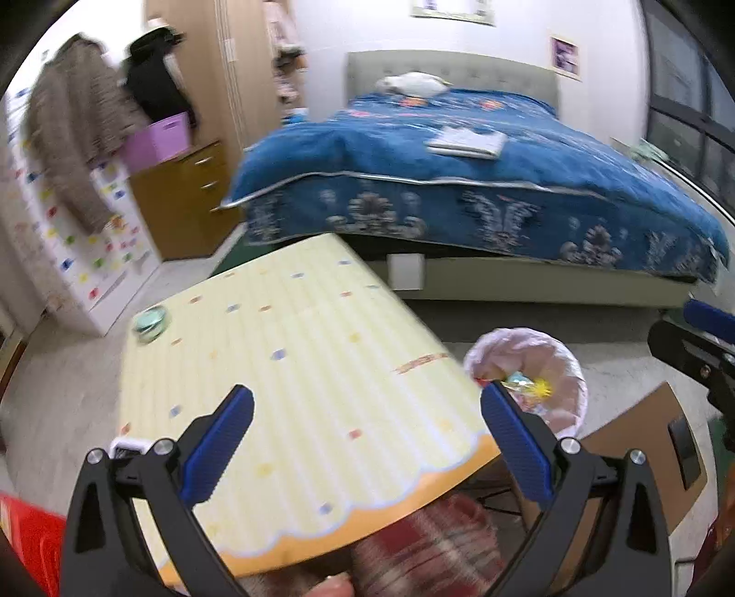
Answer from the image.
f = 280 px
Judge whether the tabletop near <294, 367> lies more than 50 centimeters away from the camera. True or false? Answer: False.
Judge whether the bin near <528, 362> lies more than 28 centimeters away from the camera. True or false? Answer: True.
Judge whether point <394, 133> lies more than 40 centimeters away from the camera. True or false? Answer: True.
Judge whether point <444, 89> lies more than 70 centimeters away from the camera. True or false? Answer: True.
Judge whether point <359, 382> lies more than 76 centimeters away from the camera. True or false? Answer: False.
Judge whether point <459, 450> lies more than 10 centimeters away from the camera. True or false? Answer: True.
